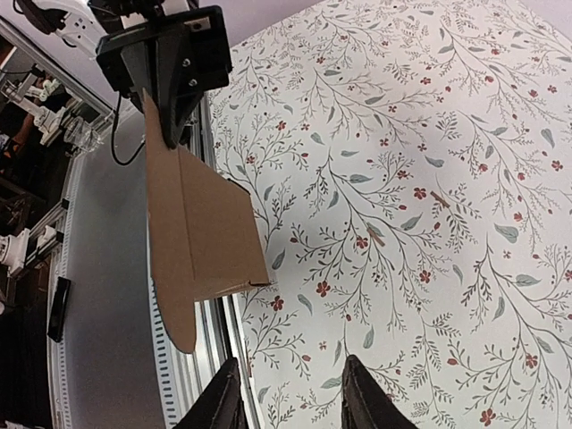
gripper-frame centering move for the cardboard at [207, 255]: 57 millimeters left / 29 millimeters down
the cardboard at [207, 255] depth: 212 millimeters
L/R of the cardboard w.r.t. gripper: left
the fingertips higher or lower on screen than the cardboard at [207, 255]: lower
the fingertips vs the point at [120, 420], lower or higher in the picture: higher
